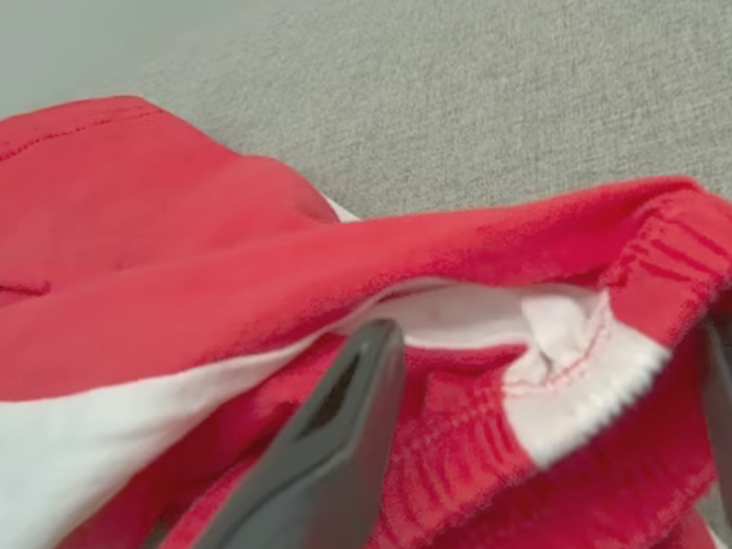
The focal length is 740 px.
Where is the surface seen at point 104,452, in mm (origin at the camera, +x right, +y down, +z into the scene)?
(-46, 32, 145)

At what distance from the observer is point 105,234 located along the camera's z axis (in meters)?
0.222

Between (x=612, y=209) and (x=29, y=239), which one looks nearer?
(x=612, y=209)

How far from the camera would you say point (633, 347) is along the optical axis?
8.9cm

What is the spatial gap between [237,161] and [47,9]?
0.638 m

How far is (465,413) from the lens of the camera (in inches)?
3.95

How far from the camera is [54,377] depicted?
0.527 ft

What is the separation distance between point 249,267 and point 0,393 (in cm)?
6.9

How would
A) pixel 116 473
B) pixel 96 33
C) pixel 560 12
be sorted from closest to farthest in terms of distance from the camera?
pixel 116 473 → pixel 560 12 → pixel 96 33

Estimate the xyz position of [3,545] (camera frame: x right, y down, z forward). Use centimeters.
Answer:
(-7.0, 5.4, 16.2)

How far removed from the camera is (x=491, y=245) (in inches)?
4.25

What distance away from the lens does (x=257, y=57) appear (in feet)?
1.064

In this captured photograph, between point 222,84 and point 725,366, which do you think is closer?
point 725,366

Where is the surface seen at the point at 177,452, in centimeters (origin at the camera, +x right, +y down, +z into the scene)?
(-3.3, 3.3, 14.5)

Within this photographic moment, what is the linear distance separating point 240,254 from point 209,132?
0.166m

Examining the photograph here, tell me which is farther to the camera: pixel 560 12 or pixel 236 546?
pixel 560 12

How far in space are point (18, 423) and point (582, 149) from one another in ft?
0.463

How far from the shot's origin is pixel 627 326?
91mm

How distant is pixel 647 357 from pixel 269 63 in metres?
0.258

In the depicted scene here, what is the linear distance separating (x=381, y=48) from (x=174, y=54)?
0.153 metres

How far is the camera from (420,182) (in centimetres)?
21.4

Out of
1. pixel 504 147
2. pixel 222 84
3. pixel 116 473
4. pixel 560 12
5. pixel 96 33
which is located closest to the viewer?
pixel 116 473

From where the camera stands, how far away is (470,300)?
0.372 ft
